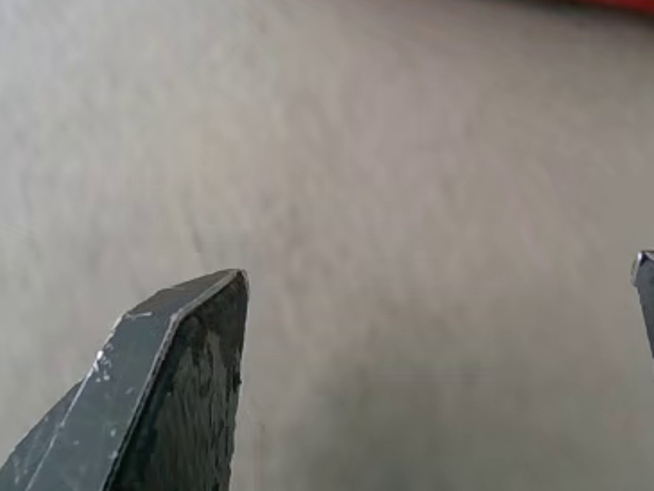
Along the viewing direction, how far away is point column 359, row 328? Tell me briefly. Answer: It's 12.2 centimetres away.
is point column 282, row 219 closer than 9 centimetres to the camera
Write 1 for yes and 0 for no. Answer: 0
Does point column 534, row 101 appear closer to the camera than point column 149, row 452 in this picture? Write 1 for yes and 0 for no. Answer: 0
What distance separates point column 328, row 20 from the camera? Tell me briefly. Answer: That's 15.8 centimetres.
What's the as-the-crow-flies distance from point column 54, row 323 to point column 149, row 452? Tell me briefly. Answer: Somewhere around 6.1 centimetres.
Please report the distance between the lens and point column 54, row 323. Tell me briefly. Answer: Estimated at 11.7 centimetres.
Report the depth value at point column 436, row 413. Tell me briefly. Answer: Estimated at 11.3 centimetres.
